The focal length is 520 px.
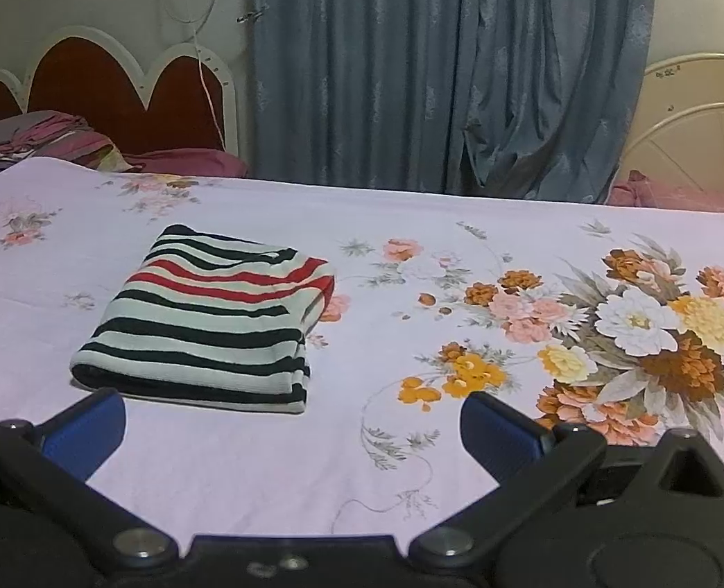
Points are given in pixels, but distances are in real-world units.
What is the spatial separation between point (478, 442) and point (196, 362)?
0.378 meters

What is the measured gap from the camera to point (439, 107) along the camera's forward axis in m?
1.813

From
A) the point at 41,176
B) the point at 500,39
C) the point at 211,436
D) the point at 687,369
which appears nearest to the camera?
the point at 211,436

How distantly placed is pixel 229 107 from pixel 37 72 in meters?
0.988

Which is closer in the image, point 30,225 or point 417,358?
point 417,358

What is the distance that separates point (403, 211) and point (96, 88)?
1767 mm

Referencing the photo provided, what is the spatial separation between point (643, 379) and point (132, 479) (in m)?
0.508

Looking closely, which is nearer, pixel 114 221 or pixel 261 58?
pixel 114 221

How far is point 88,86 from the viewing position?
6.219 feet

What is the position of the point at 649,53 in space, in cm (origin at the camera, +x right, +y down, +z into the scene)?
(114.3, -89.9, 161.4)

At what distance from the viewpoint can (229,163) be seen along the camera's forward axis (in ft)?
6.463

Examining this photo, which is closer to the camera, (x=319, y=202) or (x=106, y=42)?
(x=319, y=202)

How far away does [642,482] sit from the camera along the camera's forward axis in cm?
7.1

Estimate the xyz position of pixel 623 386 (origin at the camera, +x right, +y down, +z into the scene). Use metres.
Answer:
(0.279, 0.099, 0.492)

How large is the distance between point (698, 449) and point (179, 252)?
0.609 metres

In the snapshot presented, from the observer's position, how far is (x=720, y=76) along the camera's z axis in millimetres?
1597

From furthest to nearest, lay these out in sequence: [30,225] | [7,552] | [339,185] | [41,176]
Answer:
[339,185] > [41,176] > [30,225] > [7,552]

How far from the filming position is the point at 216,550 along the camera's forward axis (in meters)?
0.055

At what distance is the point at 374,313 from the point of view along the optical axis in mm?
589

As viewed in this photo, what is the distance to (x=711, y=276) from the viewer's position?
681 millimetres

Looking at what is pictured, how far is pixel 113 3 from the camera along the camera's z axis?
1752 mm

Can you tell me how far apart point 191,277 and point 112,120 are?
1.798 metres

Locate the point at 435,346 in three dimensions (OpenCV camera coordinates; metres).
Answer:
(0.077, 0.055, 0.540)
